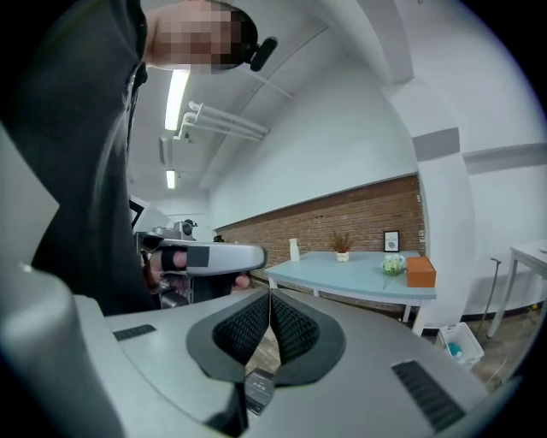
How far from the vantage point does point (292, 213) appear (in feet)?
6.199

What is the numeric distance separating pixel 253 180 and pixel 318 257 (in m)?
1.784

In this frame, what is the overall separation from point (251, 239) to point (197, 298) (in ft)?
8.789

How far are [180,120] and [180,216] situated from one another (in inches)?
131.06

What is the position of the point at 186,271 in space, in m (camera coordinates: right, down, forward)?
(-0.082, 0.043, 0.105)

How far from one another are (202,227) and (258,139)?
355.6 centimetres

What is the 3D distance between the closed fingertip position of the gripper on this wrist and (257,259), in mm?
25

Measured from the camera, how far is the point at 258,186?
2.237m

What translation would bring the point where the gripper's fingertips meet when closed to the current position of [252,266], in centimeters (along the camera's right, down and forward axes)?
(-1.2, -1.7, 0.4)

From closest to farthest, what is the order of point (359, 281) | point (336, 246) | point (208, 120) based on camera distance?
point (359, 281), point (336, 246), point (208, 120)

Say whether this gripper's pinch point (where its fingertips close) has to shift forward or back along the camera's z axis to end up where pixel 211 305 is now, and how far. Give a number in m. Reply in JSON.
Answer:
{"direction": "back", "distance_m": 0.037}

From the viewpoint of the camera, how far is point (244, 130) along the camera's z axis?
180.0 centimetres

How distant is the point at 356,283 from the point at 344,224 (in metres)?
0.854

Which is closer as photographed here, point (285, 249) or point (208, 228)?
point (285, 249)

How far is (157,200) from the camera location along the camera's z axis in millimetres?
3333

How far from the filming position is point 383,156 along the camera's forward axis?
868 mm

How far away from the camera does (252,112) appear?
70.42 inches

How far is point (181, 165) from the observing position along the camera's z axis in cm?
277.8

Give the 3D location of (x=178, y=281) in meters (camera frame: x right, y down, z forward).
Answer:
(-0.121, 0.071, 0.135)

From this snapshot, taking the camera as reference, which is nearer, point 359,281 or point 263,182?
point 359,281

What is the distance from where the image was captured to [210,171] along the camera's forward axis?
132.30 inches

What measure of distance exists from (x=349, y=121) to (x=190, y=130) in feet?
8.513

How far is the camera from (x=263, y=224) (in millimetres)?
2430

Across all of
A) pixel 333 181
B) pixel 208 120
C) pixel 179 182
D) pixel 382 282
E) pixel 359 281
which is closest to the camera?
pixel 382 282

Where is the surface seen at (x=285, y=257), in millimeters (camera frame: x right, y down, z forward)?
(186, 512, 2072)

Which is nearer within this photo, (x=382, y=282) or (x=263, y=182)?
(x=382, y=282)

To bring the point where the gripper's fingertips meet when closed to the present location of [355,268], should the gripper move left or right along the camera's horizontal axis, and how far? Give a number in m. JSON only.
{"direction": "right", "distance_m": 0.615}
